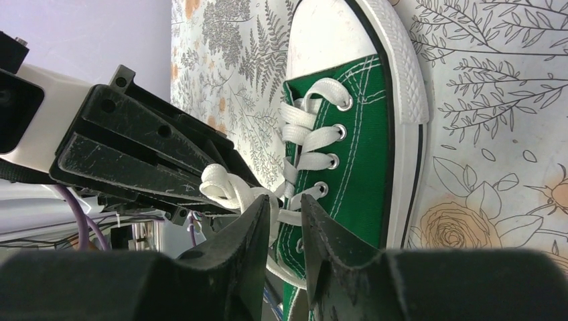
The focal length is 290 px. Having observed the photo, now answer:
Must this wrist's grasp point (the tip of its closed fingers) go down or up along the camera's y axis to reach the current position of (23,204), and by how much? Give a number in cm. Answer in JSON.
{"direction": "down", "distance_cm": 7.3}

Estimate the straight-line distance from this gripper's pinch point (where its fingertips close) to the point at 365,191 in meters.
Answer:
0.04

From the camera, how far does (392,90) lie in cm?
14.7

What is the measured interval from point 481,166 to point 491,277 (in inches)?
5.06

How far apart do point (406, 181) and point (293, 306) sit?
0.11 meters

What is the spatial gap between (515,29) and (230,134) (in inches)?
12.17

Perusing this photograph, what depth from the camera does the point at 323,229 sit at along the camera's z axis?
3.73 inches

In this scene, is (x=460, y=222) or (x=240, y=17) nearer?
(x=460, y=222)

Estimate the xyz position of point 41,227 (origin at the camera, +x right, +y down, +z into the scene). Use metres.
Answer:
(-0.579, 0.151, 0.677)

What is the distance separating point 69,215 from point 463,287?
867 millimetres

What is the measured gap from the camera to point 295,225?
16.3cm

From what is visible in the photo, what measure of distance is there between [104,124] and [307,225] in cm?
12.9

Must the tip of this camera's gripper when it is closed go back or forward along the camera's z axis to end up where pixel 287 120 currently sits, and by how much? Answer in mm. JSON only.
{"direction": "forward", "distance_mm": 31}

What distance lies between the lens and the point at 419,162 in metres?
0.15

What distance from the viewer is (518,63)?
0.12 meters

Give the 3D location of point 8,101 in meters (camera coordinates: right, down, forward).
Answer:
(-0.145, -0.032, 0.149)

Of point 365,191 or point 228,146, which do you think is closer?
point 365,191

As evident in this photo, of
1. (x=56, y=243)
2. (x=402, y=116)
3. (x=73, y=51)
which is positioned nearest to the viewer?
(x=402, y=116)

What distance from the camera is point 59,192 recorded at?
271 millimetres

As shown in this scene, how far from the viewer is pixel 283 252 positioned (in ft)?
0.54

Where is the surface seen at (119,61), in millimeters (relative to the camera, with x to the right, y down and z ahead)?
(-371, -226, 637)

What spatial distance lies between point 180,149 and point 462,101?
0.16 meters

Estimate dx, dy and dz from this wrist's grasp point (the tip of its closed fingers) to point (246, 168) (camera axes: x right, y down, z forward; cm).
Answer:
(-2.8, -1.5, 5.8)

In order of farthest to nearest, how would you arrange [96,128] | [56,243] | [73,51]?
[56,243] → [73,51] → [96,128]

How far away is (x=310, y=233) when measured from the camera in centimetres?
10.8

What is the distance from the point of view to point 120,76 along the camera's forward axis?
18.0 cm
